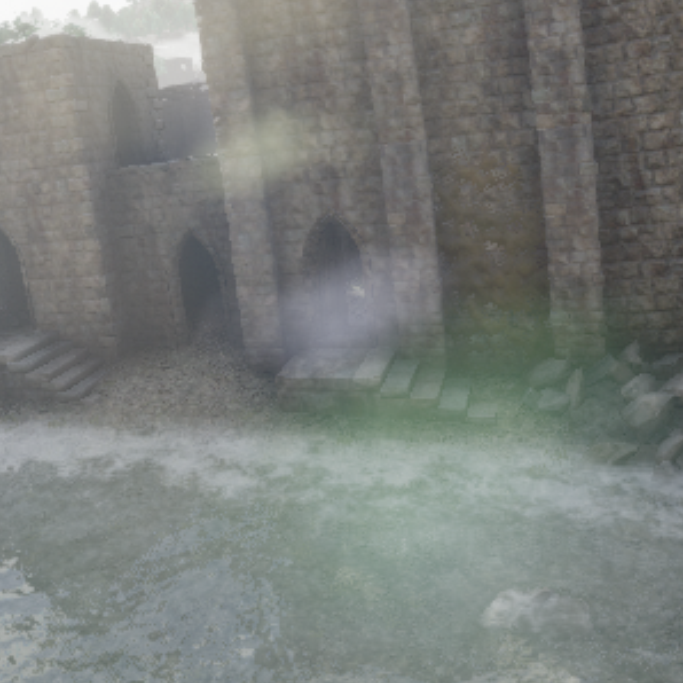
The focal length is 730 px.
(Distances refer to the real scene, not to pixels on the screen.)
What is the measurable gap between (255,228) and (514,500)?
34.4ft

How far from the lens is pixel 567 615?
13993 millimetres

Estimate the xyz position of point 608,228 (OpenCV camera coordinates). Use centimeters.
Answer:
(705, -315, 1972)

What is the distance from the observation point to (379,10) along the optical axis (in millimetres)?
18894

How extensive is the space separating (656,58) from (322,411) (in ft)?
41.8

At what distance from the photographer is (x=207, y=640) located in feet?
47.0

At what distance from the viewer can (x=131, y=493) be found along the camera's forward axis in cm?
1899

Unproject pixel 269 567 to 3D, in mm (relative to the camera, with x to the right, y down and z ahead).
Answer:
(-1551, 4502, 16099)

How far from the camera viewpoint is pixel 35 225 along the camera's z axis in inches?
944

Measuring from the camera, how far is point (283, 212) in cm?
2198

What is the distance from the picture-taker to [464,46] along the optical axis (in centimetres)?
1904

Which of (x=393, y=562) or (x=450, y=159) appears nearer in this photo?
(x=393, y=562)

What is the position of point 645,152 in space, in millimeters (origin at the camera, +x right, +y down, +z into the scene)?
(7799, -4980, 18860)

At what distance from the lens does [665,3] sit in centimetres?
1756

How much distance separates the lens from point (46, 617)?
15.1 m

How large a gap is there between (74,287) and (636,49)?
1854 centimetres

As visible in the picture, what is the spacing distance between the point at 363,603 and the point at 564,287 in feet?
32.7

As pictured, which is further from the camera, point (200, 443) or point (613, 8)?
point (200, 443)

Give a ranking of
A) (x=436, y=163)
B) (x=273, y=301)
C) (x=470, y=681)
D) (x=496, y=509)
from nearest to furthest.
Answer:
(x=470, y=681) < (x=496, y=509) < (x=436, y=163) < (x=273, y=301)

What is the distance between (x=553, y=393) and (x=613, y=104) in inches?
303

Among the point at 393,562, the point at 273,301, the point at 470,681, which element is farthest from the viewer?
the point at 273,301

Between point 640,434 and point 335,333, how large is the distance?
31.2 ft

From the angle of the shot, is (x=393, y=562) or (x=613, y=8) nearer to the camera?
(x=393, y=562)
